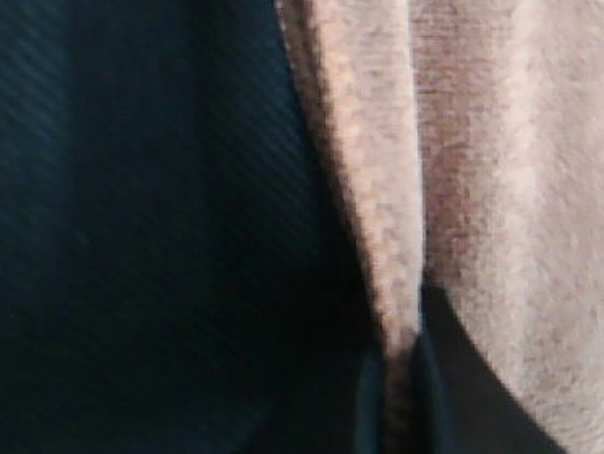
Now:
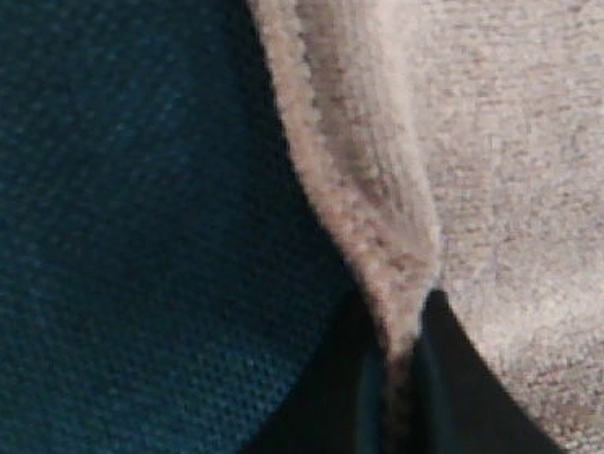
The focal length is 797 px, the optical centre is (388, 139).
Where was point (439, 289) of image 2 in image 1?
moved
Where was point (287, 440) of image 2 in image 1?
on the gripper
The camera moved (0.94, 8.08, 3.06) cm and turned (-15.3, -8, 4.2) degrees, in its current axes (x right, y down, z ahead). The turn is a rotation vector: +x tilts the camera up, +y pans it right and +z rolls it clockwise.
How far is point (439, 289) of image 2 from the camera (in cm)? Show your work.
Match in image 1: it moved, so can't triangulate
Depth by eye ≈ 11.9 cm
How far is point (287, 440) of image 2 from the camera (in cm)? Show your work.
Match in image 1: it moves with the camera, so can't triangulate
Depth by eye ≈ 7.8 cm
